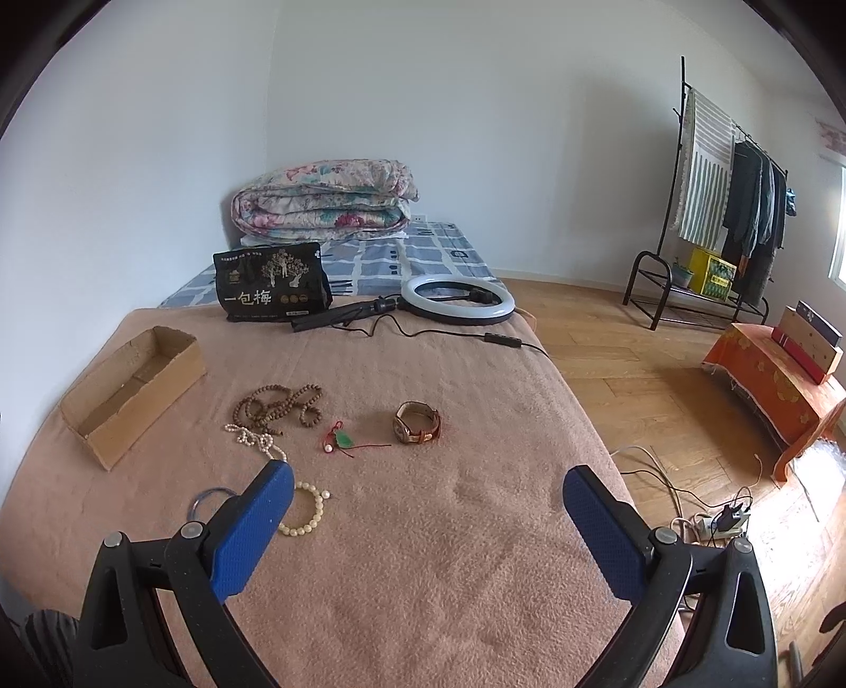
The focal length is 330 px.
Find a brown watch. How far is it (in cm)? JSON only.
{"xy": [417, 423], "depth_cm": 40.4}
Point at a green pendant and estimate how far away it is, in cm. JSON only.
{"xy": [344, 439], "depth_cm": 37.2}
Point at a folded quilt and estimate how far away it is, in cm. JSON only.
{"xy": [322, 201], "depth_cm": 109.1}
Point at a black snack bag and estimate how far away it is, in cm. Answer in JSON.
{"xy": [272, 288], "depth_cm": 56.4}
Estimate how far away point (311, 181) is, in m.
1.01
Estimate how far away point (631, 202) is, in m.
1.55
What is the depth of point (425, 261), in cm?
100.7
